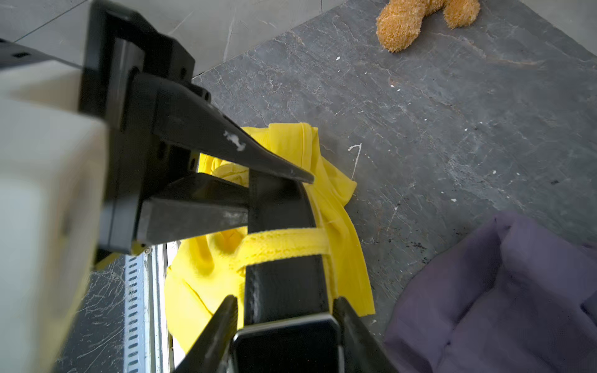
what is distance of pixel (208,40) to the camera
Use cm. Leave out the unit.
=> 54.1
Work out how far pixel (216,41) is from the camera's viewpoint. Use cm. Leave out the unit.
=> 54.8
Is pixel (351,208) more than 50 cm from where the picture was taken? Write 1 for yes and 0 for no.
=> 0
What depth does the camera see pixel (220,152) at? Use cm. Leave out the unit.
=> 10.0
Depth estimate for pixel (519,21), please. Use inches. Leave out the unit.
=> 14.6
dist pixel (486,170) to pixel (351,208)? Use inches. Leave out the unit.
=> 7.8
